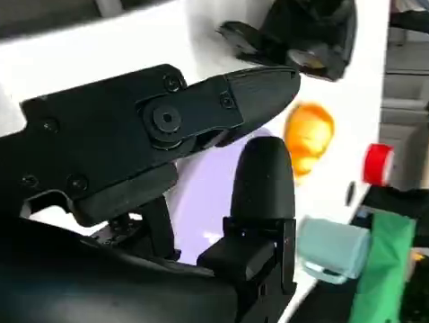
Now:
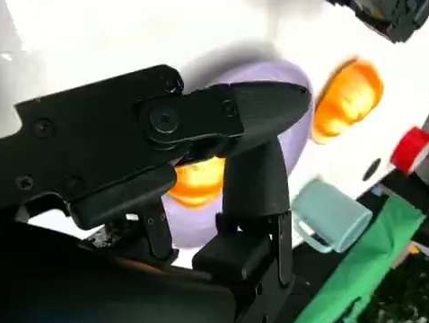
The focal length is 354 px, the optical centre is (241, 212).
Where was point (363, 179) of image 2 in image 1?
[347, 205]
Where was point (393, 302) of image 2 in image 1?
[421, 316]
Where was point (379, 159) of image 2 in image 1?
[353, 182]
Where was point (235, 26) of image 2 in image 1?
hidden
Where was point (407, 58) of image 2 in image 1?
[345, 89]
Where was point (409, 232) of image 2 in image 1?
[407, 240]
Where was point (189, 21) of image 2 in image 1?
hidden
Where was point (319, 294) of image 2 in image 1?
out of view
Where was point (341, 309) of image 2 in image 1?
out of view
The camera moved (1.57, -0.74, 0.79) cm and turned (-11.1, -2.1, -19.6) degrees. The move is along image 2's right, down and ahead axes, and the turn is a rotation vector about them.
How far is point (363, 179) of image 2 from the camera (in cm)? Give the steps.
Same point in image 1: (347, 205)
Lens distortion: small
Without the rotation = (347, 205) rotated by (11.1, 2.1, 19.6) degrees = (370, 176)
Parallax in x = 370 - 363 = 7 px, too small to triangulate
Depth ≈ 72.0 cm
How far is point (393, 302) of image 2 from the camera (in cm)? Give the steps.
Same point in image 1: (421, 316)
Lens distortion: small
Without the rotation = (421, 316) rotated by (11.1, 2.1, 19.6) degrees = (395, 301)
Parallax in x = 395 - 393 = 2 px, too small to triangulate
Depth ≈ 442.4 cm
